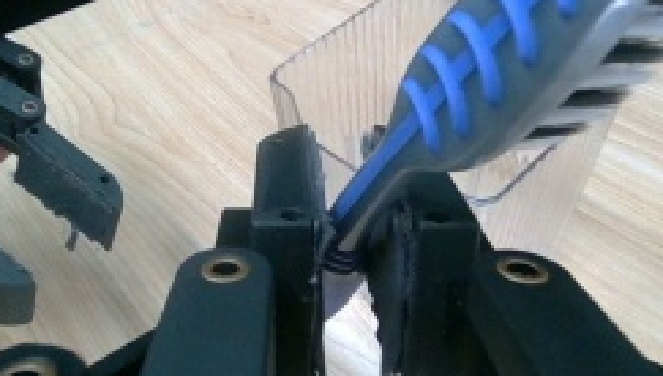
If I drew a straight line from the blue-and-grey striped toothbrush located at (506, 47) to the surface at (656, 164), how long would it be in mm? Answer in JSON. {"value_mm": 334}
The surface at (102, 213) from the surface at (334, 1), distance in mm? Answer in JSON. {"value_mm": 396}
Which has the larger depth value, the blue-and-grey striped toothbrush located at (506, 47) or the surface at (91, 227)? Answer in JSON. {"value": "surface at (91, 227)"}
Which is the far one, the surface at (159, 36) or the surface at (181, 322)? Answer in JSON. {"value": "surface at (159, 36)"}
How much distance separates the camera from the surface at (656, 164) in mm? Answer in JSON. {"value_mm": 350}
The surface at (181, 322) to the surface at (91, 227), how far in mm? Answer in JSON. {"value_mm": 128}
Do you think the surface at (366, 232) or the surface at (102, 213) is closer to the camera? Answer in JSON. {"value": "surface at (366, 232)"}
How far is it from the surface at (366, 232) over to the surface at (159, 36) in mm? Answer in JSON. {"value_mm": 447}
